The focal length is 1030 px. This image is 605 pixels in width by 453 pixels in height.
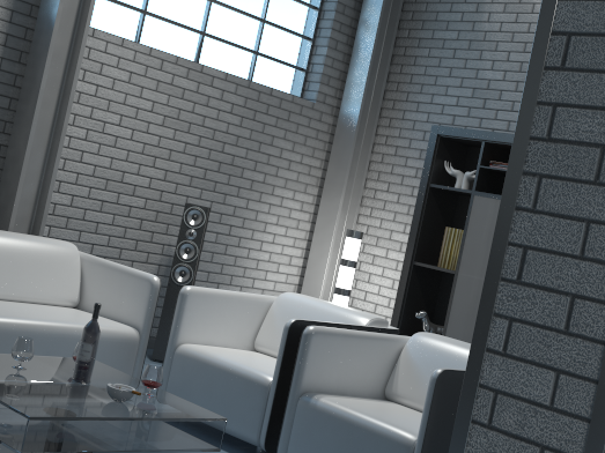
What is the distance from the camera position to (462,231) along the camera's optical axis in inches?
270

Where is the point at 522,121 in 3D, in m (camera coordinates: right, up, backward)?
(0.44, 0.21, -2.08)

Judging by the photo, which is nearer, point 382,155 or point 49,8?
point 49,8

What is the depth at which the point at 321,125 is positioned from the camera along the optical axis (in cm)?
802

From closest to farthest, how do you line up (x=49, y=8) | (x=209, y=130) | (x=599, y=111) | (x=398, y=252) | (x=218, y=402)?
(x=599, y=111)
(x=218, y=402)
(x=49, y=8)
(x=209, y=130)
(x=398, y=252)

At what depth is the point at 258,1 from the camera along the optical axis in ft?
24.9

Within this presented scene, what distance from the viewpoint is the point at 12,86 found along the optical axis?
600cm

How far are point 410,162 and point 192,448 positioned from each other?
4.40 meters

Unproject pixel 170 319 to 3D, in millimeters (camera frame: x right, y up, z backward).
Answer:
(-853, -599, -6638)

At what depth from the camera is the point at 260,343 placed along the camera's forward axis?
5.48m

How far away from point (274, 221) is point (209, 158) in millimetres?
853

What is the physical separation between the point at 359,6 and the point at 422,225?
6.84ft

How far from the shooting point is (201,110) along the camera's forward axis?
7110mm

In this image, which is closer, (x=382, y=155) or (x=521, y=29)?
(x=521, y=29)

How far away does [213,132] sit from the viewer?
722 centimetres

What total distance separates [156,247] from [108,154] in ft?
2.60

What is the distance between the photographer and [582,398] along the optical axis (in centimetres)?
193

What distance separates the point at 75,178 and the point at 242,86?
1.53 metres

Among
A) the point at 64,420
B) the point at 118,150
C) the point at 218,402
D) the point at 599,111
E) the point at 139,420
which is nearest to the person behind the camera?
the point at 599,111

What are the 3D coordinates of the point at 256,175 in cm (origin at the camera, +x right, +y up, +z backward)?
(-34, 38, -760)

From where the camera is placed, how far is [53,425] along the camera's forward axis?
3399 mm

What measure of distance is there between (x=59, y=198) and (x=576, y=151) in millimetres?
4836

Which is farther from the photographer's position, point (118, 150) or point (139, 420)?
point (118, 150)
